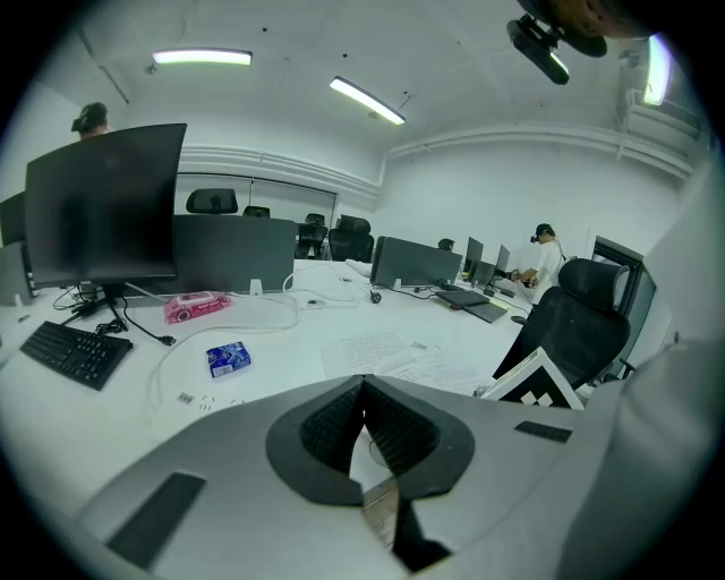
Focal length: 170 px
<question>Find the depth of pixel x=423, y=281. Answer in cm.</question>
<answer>Approximately 100.0 cm.</answer>
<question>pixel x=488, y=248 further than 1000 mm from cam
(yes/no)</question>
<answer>Yes.</answer>
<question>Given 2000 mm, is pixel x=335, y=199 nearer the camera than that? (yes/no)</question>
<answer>No.</answer>
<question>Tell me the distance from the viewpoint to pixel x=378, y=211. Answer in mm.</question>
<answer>Approximately 3769 mm.</answer>
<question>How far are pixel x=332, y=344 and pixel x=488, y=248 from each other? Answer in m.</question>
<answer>Approximately 2.599 m.</answer>
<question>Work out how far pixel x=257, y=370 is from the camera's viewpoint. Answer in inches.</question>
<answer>Approximately 10.1 in.</answer>
